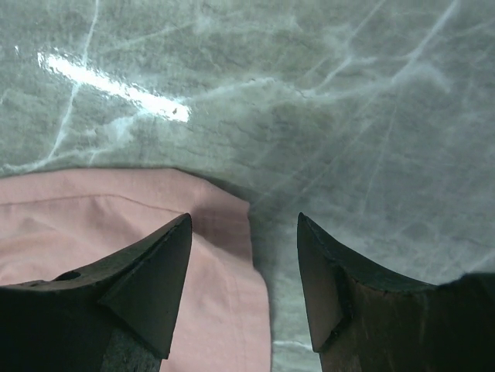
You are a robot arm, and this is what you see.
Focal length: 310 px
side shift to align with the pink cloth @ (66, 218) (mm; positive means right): -104
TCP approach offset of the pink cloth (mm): 15
